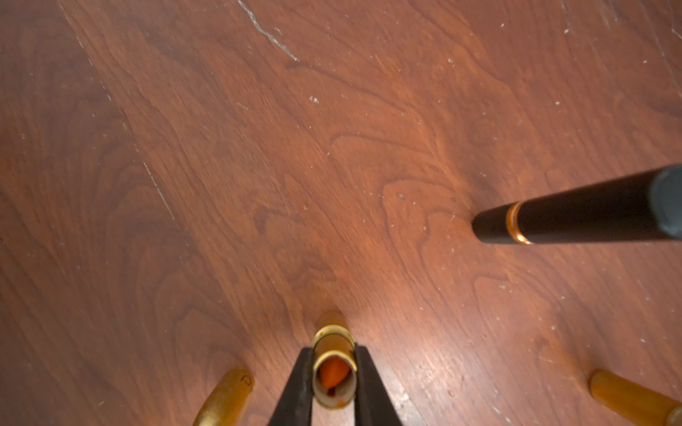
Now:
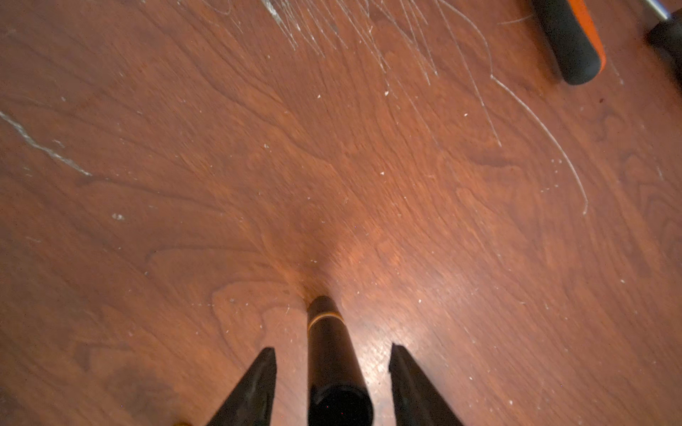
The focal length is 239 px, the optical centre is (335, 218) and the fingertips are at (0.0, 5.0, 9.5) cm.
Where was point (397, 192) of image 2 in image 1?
[571, 124]
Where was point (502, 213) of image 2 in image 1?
out of view
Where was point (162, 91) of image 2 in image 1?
[367, 2]
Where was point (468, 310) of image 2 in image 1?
[642, 262]
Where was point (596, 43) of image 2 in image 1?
out of view
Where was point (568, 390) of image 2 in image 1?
out of view
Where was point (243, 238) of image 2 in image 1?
[419, 139]
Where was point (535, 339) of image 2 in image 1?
out of view
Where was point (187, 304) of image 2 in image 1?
[360, 190]
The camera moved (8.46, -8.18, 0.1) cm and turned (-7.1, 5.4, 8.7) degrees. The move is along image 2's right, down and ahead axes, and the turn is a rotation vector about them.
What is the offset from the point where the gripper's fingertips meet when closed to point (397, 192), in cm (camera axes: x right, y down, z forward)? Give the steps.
Same point in image 1: (571, 124)
Lens distortion: small
Corrected for the turn = (571, 124) rotated by (7.1, -5.4, -8.7) degrees = (525, 64)
Parallax in x = 525 - 397 = 128 px
Pixels from centre = 525 - 335 = 190 px
Depth = (focal length · move right - pixels from centre · move ahead) / parallax = (239 · 8.46 - 190 · 0.1) / 128 = (2021.94 - 19) / 128 = 2002.94 / 128 = 15.6 cm
Right of the camera = (x - centre x) · depth / focal length = (397 - 335) · 15.6 / 239 = 4.0 cm
Down from the camera = (y - centre y) · depth / focal length = (192 - 218) · 15.6 / 239 = -1.7 cm
Offset = (right, down, depth) - fingertips = (4.0, -1.7, 15.6) - (0.0, 5.0, 9.5) = (4.0, -6.7, 6.1) cm
Is that point where the fingertips would close? no
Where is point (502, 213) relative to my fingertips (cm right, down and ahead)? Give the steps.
Same point in image 1: out of view, so can't triangulate
Estimated depth ≈ 16.8 cm
Right of the camera = (x - centre x) · depth / focal length = (502 - 335) · 16.8 / 239 = 11.7 cm
Down from the camera = (y - centre y) · depth / focal length = (213 - 218) · 16.8 / 239 = -0.4 cm
Offset = (right, down, depth) - fingertips = (11.7, -0.4, 16.8) - (0.0, 5.0, 9.5) = (11.7, -5.4, 7.3) cm
Is that point where the fingertips would close? no
